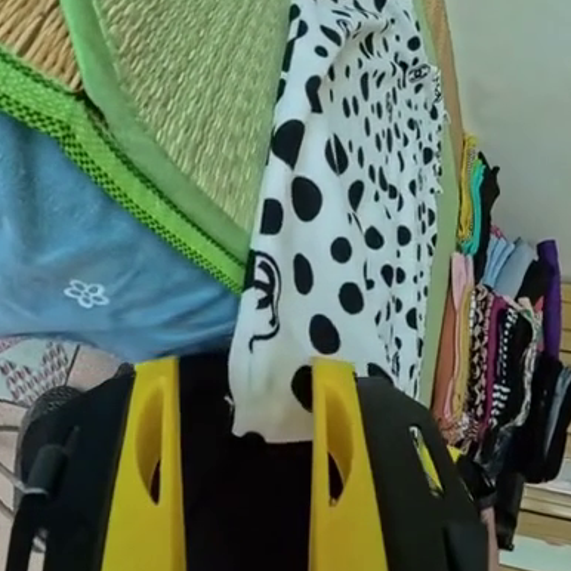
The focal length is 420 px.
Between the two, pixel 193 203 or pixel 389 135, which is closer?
pixel 193 203

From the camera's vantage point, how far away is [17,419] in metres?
0.686

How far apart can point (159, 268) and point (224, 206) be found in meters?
0.047

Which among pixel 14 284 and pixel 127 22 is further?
pixel 14 284

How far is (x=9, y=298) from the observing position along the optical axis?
23.9 centimetres

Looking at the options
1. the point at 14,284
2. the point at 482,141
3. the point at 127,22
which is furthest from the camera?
the point at 482,141

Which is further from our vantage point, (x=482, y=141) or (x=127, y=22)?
(x=482, y=141)

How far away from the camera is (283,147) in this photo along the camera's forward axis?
0.829 feet

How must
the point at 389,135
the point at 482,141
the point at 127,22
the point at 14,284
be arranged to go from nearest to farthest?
the point at 127,22 < the point at 14,284 < the point at 389,135 < the point at 482,141

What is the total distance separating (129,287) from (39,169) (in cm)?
9.0

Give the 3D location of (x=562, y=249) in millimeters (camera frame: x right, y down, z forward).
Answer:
(1261, -220, 1701)

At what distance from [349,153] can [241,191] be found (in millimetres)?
214

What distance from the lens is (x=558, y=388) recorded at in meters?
1.460

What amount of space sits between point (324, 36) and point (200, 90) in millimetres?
148

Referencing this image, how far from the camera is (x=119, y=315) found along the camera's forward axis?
0.246m

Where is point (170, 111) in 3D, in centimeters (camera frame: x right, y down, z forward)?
(-5.0, -8.1, 18.2)

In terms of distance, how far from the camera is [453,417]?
1117mm

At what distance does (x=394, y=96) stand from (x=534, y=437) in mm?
1438

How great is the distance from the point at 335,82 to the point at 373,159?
13.0cm

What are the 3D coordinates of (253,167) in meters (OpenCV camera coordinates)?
(-0.018, -0.070, 0.246)

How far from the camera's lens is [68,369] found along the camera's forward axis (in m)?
0.798

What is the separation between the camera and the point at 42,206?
160 mm

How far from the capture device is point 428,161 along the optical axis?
80.0 centimetres
